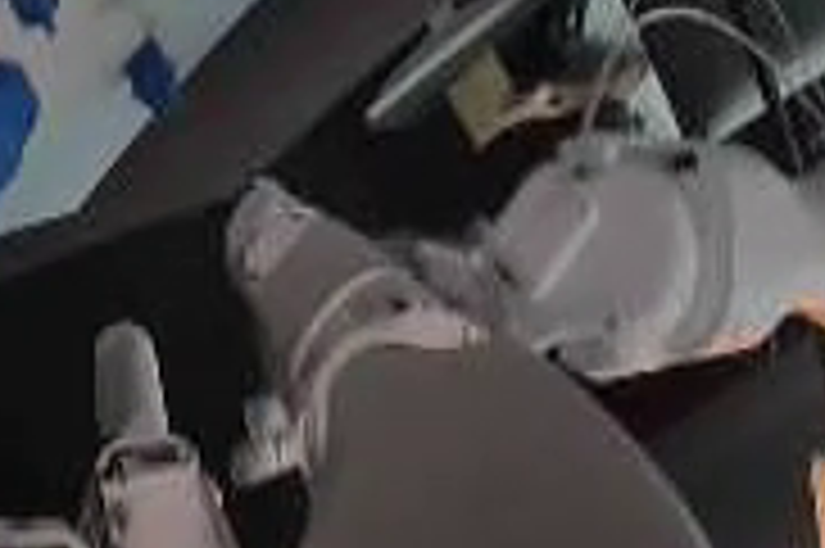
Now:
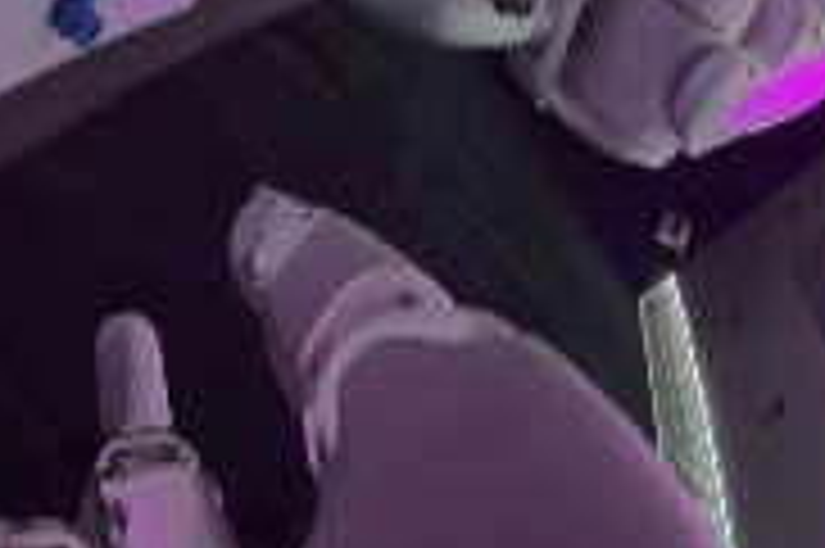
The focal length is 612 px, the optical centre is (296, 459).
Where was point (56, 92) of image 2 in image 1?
out of view
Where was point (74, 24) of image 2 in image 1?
out of view
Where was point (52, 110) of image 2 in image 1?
out of view
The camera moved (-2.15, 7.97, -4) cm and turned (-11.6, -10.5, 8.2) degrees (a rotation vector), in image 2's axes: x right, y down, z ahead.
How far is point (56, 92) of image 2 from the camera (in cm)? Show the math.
Match in image 1: out of view, so can't triangulate
Estimated depth ~ 32.9 cm
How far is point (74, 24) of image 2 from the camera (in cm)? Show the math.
Match in image 1: out of view, so can't triangulate
Estimated depth ~ 24.8 cm
